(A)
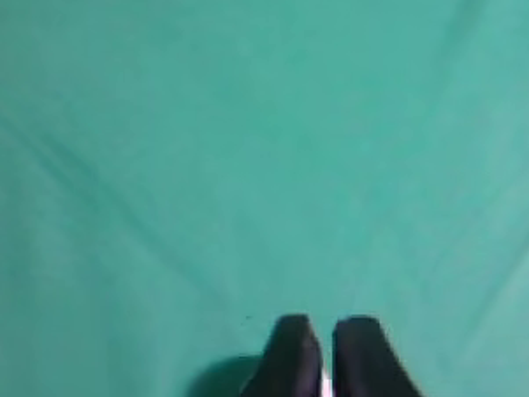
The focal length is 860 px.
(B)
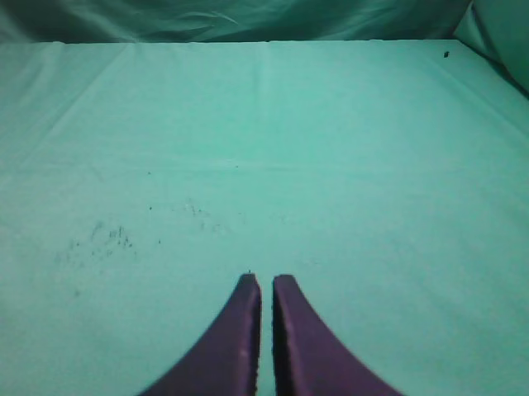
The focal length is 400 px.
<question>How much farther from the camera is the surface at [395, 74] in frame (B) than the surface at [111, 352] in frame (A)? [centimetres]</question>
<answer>13.6</answer>
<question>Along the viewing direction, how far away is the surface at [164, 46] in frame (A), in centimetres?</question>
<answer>43.7</answer>
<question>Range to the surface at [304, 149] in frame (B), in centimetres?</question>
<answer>41.4</answer>
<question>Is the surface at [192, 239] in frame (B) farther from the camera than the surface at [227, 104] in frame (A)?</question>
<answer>No.</answer>
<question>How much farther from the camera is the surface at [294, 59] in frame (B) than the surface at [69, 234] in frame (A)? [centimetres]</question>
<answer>17.9</answer>
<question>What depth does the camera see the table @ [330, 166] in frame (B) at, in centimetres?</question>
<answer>38.9</answer>
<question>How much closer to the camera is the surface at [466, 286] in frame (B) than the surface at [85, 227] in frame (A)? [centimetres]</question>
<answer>14.5</answer>
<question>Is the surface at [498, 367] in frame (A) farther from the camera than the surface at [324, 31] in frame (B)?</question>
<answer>No.</answer>
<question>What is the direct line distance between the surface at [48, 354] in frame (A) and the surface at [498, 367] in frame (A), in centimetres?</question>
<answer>20.4</answer>
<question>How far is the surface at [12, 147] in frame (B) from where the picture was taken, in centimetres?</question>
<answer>44.2</answer>
